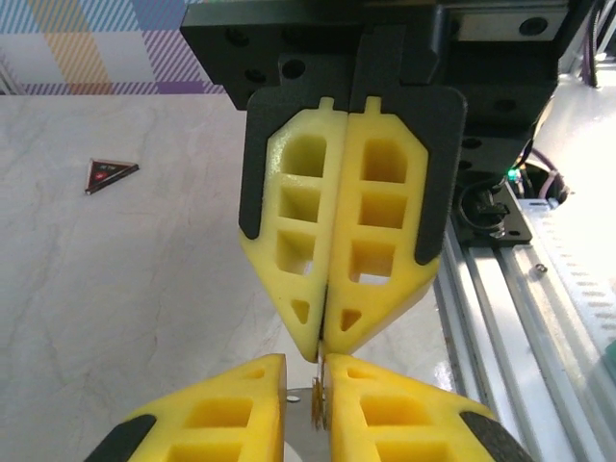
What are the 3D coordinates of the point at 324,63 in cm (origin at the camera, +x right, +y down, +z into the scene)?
(0.6, -4.4, 9.7)

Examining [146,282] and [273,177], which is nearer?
[273,177]

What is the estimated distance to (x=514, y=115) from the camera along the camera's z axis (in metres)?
0.114

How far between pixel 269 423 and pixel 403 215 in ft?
0.181

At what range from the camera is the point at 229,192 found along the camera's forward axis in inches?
17.41

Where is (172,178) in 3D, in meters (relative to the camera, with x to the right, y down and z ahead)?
(-0.159, -0.066, 0.464)

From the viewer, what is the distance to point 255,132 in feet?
0.318

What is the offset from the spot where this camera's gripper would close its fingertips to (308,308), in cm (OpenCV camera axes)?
(0.1, -1.6, 0.3)

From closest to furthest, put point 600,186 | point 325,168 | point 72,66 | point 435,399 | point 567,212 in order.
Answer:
point 435,399 → point 325,168 → point 567,212 → point 600,186 → point 72,66

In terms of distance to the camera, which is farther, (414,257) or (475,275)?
(475,275)

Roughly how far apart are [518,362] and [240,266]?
0.247 meters

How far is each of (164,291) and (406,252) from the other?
11.89 inches

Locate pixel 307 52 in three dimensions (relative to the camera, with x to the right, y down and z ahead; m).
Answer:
(0.001, -0.049, 0.102)

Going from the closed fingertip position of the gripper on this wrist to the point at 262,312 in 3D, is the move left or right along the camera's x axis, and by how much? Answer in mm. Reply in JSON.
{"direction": "left", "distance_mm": 35}

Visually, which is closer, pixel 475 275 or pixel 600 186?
pixel 475 275

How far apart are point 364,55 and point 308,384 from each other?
0.247 meters

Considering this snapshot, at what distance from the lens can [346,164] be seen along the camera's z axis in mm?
90

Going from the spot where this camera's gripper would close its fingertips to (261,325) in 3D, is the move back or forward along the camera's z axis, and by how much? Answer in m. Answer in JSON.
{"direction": "forward", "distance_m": 0.224}

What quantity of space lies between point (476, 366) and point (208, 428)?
11.04 inches

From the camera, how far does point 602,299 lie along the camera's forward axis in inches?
12.68

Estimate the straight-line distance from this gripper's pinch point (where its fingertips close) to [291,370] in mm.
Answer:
208

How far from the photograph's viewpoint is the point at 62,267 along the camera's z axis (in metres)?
0.368

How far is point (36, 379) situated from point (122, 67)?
58.8 centimetres

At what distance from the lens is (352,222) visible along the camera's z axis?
0.090 m

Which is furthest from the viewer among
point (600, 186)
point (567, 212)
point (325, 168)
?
point (600, 186)

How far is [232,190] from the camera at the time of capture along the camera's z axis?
1.459 ft

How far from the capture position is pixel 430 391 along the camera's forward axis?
71 mm
